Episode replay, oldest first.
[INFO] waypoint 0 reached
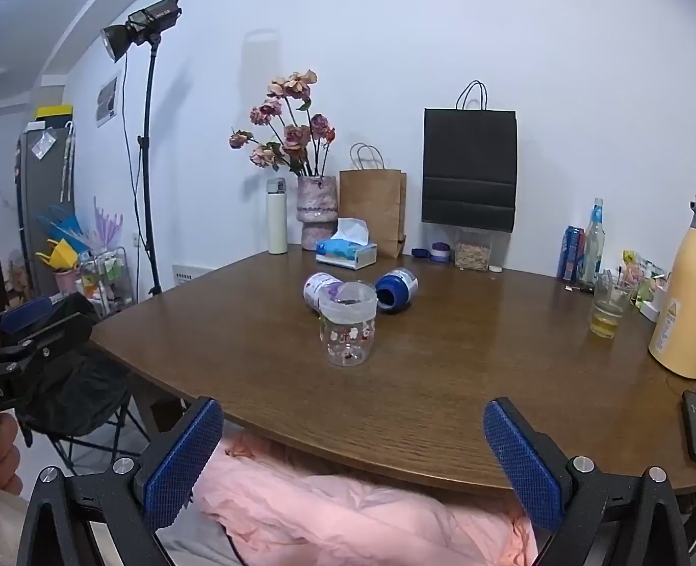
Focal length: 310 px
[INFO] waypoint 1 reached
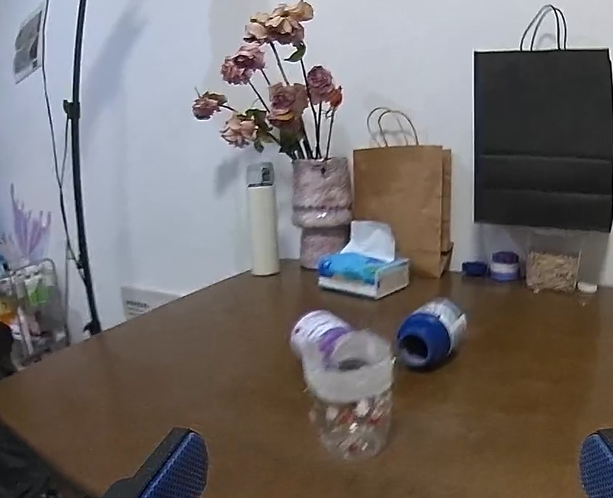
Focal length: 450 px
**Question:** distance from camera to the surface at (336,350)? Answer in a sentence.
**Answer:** The distance between the camera and the surface at (336,350) comes out to 344 mm.

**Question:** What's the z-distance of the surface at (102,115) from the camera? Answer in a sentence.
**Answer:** The depth of the surface at (102,115) is 1473 mm.

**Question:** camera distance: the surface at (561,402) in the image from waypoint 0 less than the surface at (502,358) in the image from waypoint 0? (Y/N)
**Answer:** Y.

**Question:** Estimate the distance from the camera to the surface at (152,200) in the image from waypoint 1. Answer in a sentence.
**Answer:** Relative to the camera, the surface at (152,200) in the image from waypoint 1 sits at a depth of 1391 mm.

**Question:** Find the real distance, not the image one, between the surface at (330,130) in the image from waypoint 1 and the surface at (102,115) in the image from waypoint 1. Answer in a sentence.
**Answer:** The Euclidean distance from the surface at (330,130) in the image from waypoint 1 to the surface at (102,115) in the image from waypoint 1 measures 974 mm.

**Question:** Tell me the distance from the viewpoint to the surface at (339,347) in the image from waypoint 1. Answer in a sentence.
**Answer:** Along the camera's viewing axis, the surface at (339,347) in the image from waypoint 1 is 346 mm out.

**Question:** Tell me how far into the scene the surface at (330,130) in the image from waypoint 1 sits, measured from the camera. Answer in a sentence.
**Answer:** From the lens, the surface at (330,130) in the image from waypoint 1 is about 977 mm away.

